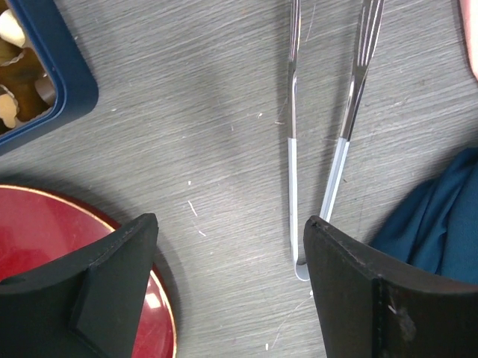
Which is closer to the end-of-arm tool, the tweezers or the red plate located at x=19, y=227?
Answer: the tweezers
